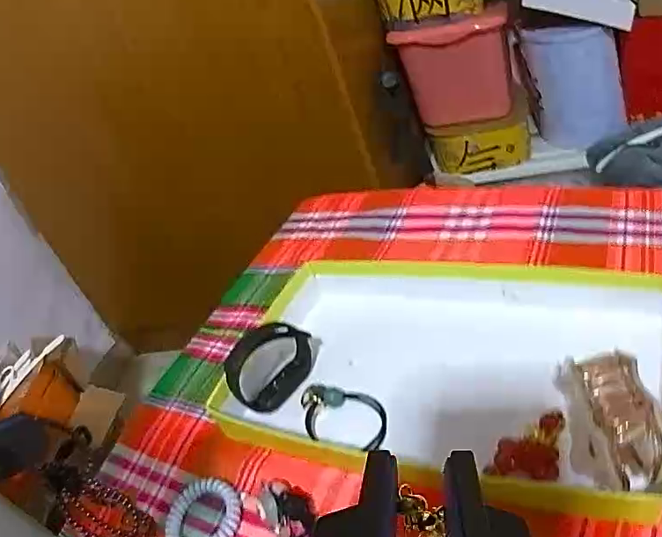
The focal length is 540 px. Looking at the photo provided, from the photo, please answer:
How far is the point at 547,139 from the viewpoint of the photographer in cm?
104.5

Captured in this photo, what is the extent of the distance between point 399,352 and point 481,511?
10.75 inches

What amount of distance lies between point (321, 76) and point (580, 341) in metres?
0.59

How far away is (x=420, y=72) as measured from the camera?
95.8cm

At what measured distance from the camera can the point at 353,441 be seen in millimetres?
316

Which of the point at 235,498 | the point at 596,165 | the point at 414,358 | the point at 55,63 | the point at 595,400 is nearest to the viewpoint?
the point at 595,400

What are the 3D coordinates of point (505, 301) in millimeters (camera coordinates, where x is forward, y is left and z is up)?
(357, -119, -22)

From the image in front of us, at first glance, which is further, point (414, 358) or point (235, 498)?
point (414, 358)

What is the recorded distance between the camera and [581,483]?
23.7 centimetres

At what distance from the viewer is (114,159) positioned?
3.123 ft

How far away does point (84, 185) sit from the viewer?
1.01 metres

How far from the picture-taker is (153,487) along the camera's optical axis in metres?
0.34

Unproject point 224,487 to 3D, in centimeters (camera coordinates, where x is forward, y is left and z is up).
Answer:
(31.6, 7.0, -13.4)

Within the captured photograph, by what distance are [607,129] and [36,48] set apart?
1105 mm

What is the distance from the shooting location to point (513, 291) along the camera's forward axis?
34.9 centimetres

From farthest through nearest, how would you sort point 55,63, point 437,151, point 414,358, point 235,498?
point 437,151 > point 55,63 > point 414,358 > point 235,498

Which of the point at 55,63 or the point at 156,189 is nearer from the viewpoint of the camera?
the point at 55,63

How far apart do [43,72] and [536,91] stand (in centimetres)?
94.6

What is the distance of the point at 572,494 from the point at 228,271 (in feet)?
3.06

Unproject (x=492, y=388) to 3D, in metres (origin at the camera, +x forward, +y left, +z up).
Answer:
(0.309, -0.096, -0.072)

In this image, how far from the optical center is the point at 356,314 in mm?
407

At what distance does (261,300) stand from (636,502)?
34.6 cm
